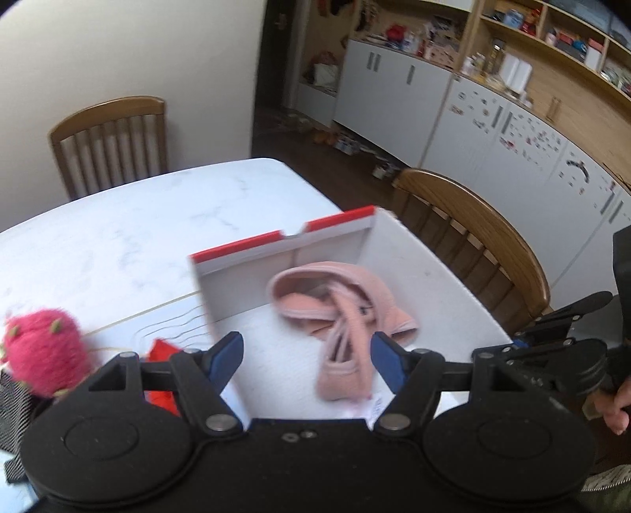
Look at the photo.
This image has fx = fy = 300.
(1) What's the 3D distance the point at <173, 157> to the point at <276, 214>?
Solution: around 0.856 m
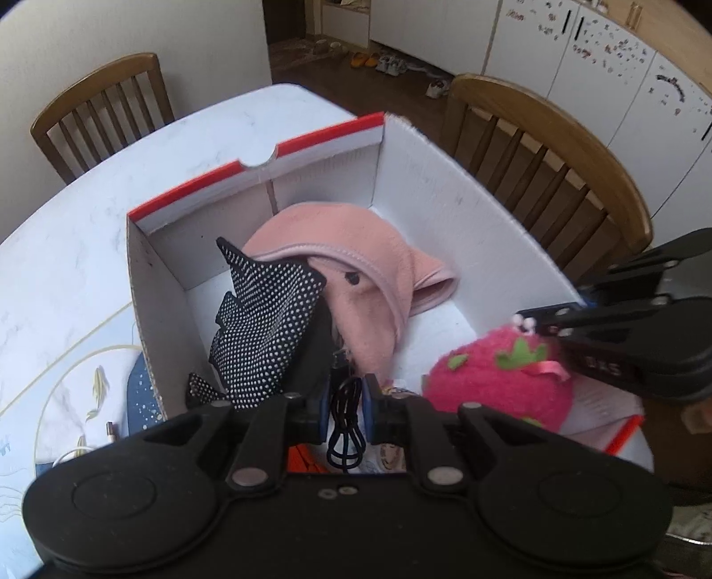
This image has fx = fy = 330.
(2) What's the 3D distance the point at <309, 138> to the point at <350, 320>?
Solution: around 0.130 m
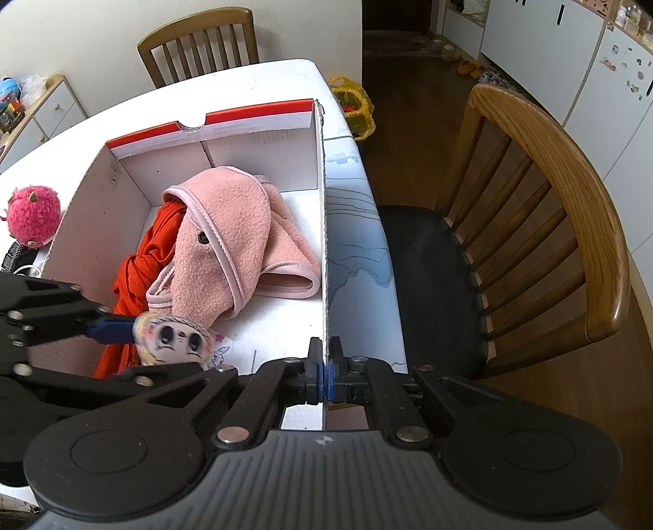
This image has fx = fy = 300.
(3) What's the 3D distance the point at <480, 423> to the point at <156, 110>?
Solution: around 0.584 m
